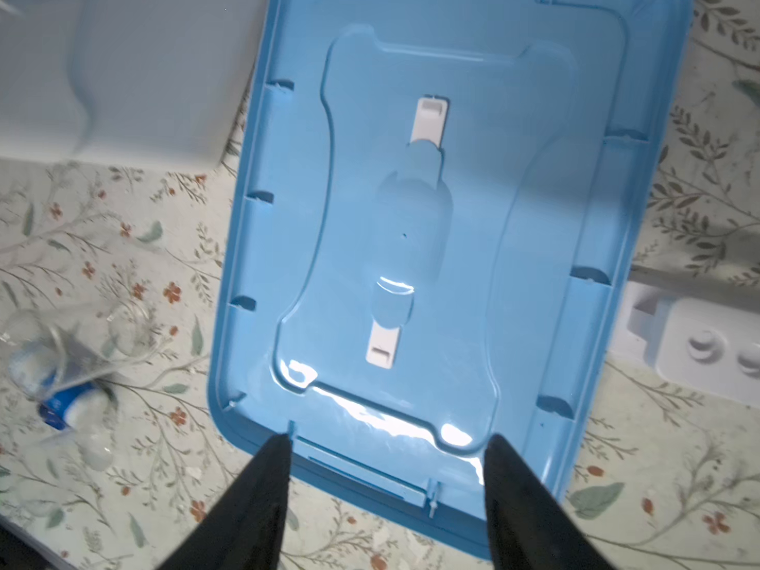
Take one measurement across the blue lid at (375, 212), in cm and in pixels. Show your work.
Real size ≈ 25.2 cm
Opposite edges: (236, 182), (629, 267)
Apparent size = sqrt((629 - 236)^2 + (267 - 182)^2) = 402 px
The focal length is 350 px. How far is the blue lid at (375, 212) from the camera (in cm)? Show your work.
Distance = focal length * real size / apparent size = 350 * 25.2 / 402 = 21.9 cm
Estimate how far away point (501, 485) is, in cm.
8.0
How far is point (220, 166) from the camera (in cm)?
26.8
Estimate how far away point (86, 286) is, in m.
0.309
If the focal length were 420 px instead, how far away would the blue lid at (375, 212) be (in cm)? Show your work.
Distance = focal length * real size / apparent size = 420 * 25.2 / 402 = 26.3 cm
